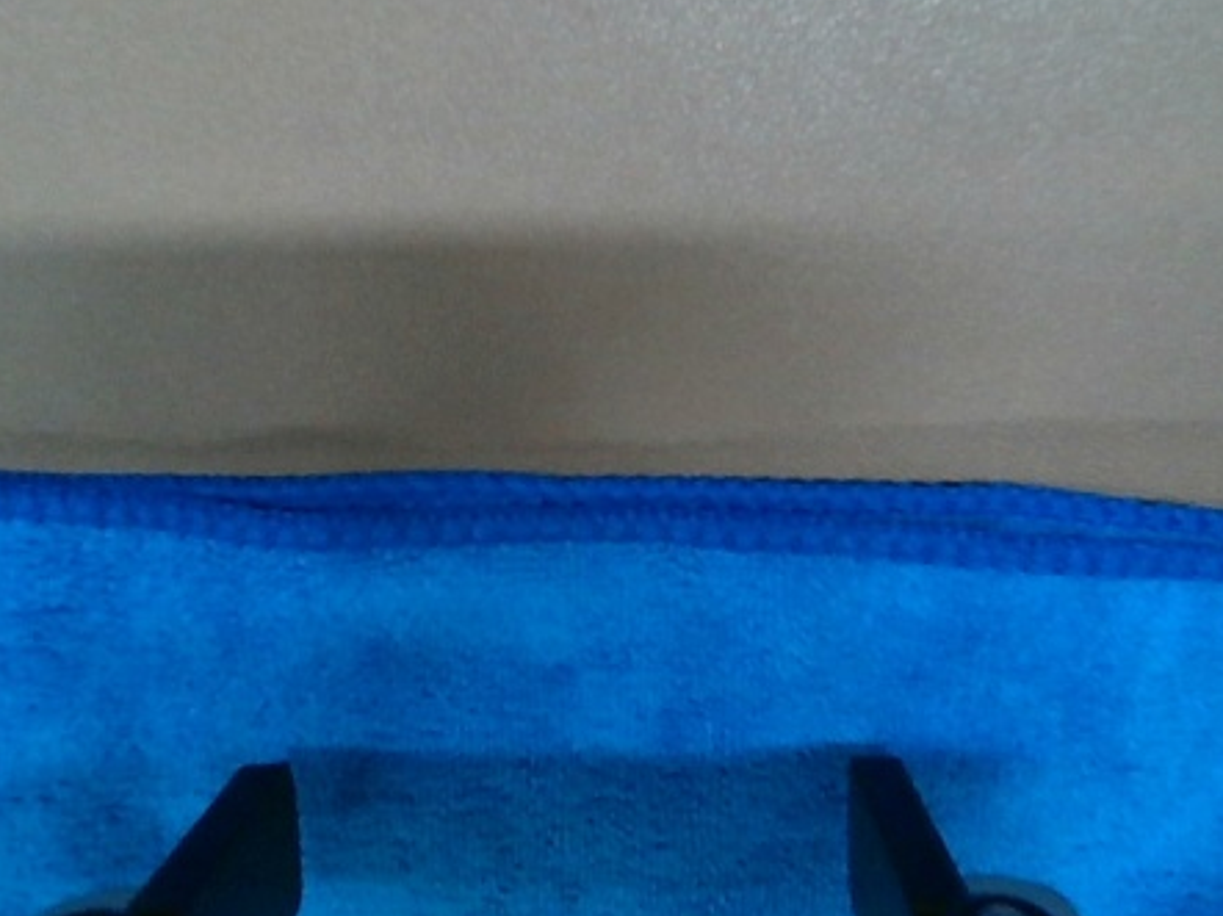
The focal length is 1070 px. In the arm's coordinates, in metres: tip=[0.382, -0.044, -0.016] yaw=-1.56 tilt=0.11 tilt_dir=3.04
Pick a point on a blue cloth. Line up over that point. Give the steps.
Blue cloth: at (571, 709)
Spot straight below the gripper: (572, 792)
Error right in the image ≈ 0.001 m
Error up in the image ≈ 0.021 m
Image right, in the arm's axes = (cos(yaw), sin(yaw)) = (cos(-1.56), sin(-1.56)) = (0.011, -1.000)
Image up, in the arm's axes = (-sin(yaw), cos(yaw)) = (1.000, 0.011)
Move = error right · image right + error up · image up = 0.001 · (0.011, -1.000) + 0.021 · (1.000, 0.011) = (0.021, -0.001) m
New position = tip + move = (0.382, -0.044) + (0.021, -0.001) = (0.403, -0.045) m
Length of the move = √(0.021² + (-0.001)²) = 0.021 m
Lined up already (within 0.02 m)? 0.021 ≥ 0.02, so no
